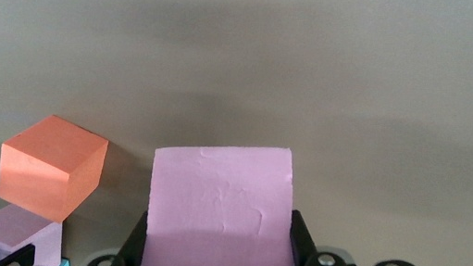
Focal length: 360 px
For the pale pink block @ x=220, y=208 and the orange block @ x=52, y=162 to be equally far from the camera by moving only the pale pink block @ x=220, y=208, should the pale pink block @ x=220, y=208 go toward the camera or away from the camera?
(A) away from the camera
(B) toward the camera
(A)
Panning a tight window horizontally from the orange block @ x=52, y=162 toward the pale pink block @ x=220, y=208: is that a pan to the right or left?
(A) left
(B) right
(B)
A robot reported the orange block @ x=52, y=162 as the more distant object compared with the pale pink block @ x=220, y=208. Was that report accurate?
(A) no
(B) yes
(B)
